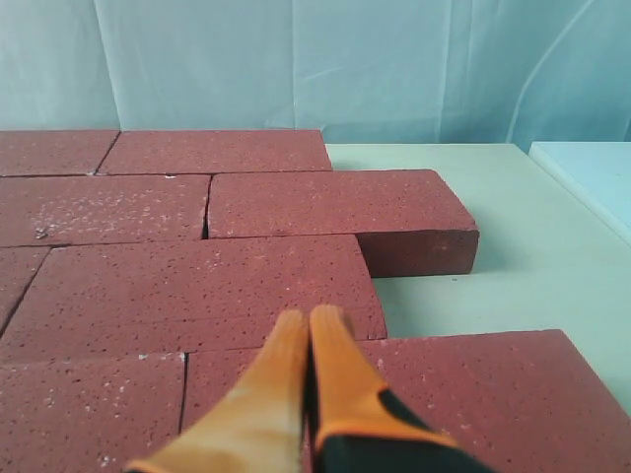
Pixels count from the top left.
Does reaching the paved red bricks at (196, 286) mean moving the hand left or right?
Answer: Left
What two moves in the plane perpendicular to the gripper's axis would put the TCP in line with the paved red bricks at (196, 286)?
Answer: 8.0 centimetres left / 9.4 centimetres down
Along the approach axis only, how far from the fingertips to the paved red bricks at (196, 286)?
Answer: 20.2 centimetres
